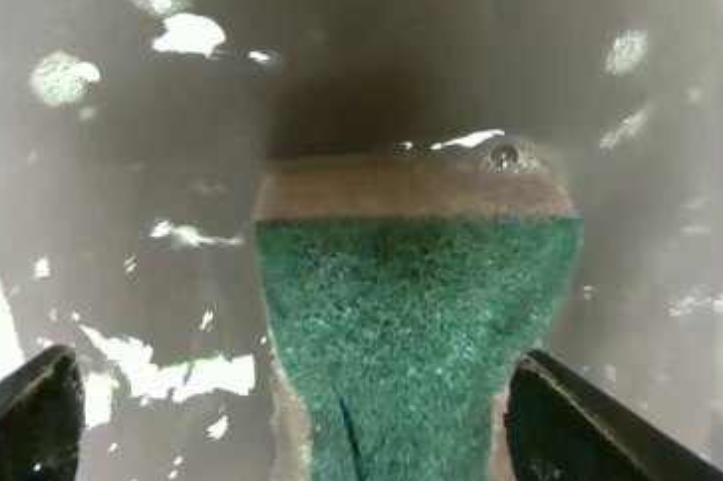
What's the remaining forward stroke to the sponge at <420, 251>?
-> 0.013 meters
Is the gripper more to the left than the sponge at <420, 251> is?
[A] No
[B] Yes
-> [B]
